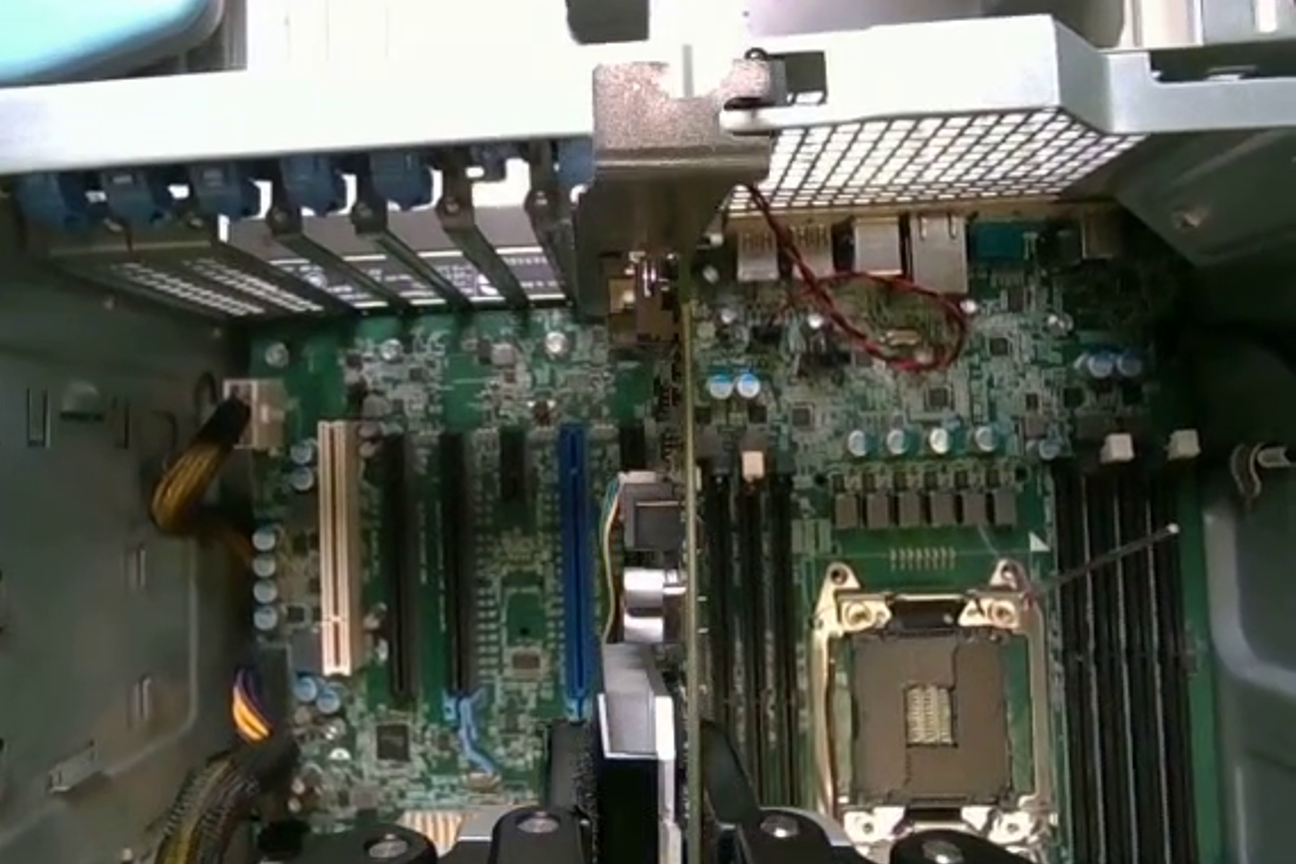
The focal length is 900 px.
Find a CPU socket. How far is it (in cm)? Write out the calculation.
Location: (931, 713)
Endpoints: (816, 712), (1048, 709)
Size in pixels = sqrt((1048 - 816)**2 + (712 - 709)**2) = 232 px
Actual size ~ 7.6 cm
Depth = focal length * actual size / size in pixels = 900 * 7.6 / 232 = 29.5 cm
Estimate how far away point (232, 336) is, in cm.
32.1
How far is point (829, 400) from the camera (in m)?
0.304
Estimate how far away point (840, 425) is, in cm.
30.3
